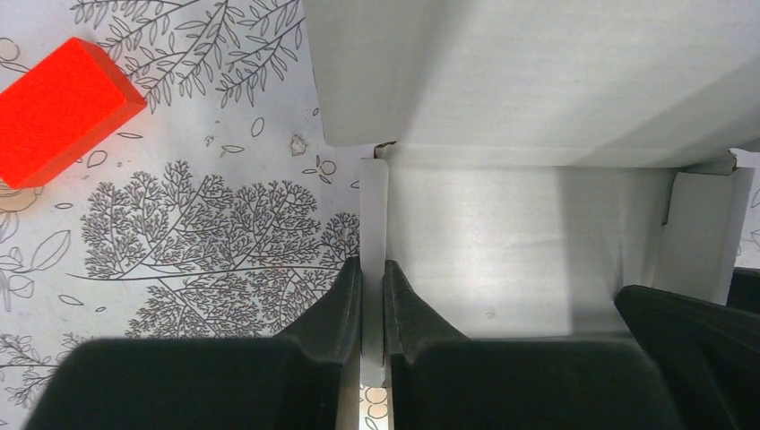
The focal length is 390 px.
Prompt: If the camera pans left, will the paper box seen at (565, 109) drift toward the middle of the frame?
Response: no

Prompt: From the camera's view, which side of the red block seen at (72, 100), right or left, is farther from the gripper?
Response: left

